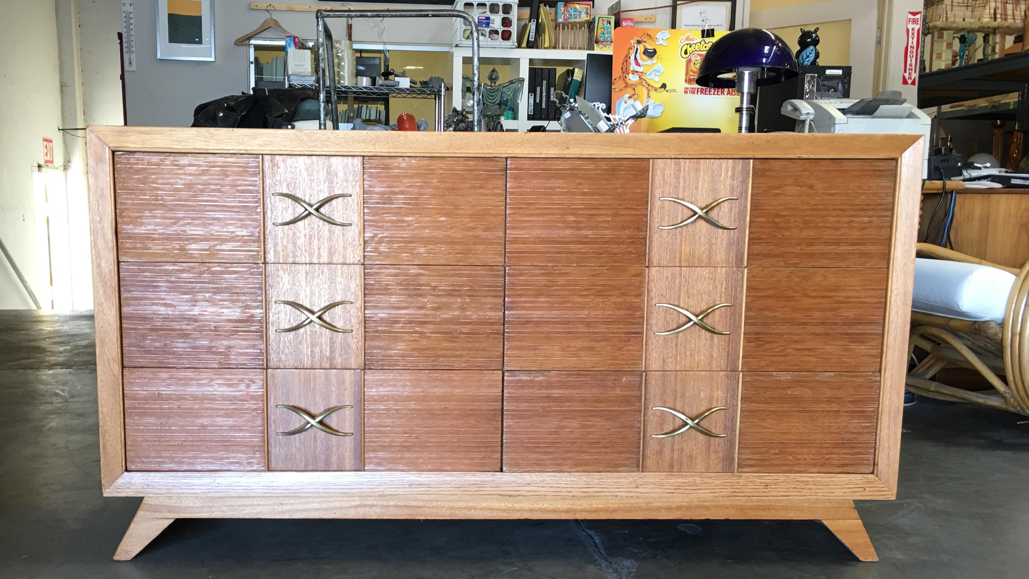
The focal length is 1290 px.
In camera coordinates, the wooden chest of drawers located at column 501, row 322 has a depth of 2.61 meters.
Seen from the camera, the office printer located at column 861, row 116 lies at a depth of 4.04 meters.
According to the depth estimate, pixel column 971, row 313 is 3.61 meters from the camera.
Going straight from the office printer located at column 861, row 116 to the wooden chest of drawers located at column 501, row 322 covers 1.98 meters.
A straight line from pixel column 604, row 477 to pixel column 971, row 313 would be 1.54 meters long.
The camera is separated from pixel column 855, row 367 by 2.63 meters.
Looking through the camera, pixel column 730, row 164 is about 2.57 meters away.
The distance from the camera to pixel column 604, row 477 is 2.65 meters.
